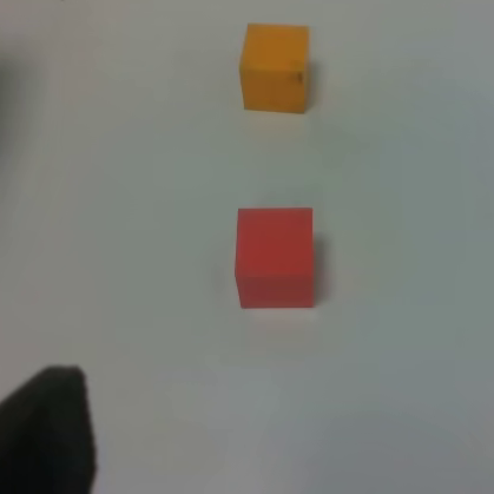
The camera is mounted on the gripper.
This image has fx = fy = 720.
(1) Toward the red block at (274, 237), does the equally smooth yellow block at (274, 68) need to move up or down in the image?
Solution: Down
(2) Is a gripper opening of 3 in too small to fit around the red block at (274, 237)? True or false?
Solution: False
(3) Is the equally smooth yellow block at (274, 68) more than 3 in wide from edge to edge? True or false?
Solution: False
